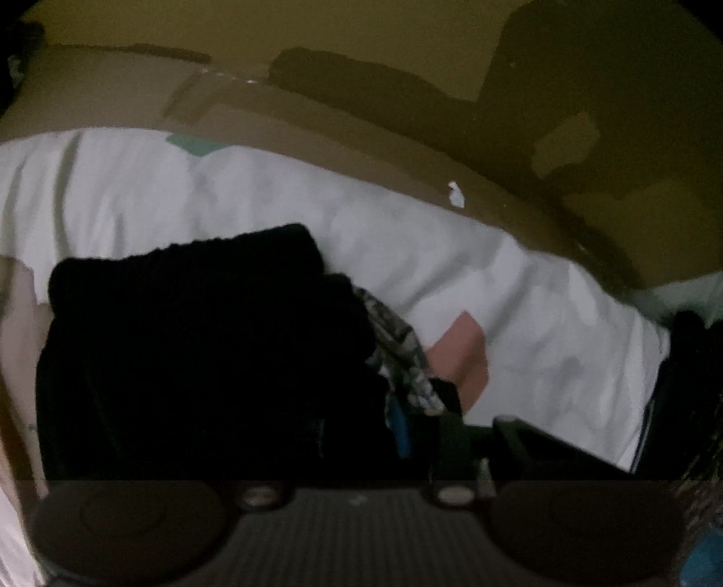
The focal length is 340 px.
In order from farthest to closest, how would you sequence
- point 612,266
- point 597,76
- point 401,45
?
point 612,266 → point 401,45 → point 597,76

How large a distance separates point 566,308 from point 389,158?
0.151 meters

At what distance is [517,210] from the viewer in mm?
220

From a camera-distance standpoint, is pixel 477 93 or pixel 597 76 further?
pixel 477 93

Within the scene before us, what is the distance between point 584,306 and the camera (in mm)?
187

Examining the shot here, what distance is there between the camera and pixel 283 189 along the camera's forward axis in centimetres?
16.9

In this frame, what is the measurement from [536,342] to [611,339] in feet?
0.221

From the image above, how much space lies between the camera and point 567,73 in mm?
119

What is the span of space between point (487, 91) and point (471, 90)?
0.010 meters

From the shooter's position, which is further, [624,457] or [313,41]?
[624,457]

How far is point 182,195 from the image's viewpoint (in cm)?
15.5

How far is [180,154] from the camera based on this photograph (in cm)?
15.7

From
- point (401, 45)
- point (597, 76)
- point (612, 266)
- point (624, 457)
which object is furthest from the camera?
point (612, 266)

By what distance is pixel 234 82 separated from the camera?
19.1cm

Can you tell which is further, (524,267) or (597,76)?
(524,267)

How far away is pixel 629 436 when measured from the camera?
202 millimetres

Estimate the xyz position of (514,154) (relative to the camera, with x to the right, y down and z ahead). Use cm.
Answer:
(11.0, -11.4, 19.8)

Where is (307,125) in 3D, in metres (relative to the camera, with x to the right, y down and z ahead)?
(-0.034, -0.127, 0.196)

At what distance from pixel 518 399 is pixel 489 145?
0.566 ft

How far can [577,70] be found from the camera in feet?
0.372

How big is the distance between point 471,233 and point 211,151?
0.159 metres

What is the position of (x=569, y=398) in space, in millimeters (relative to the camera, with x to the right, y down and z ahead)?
(143, 56, 189)

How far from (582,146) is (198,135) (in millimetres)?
241
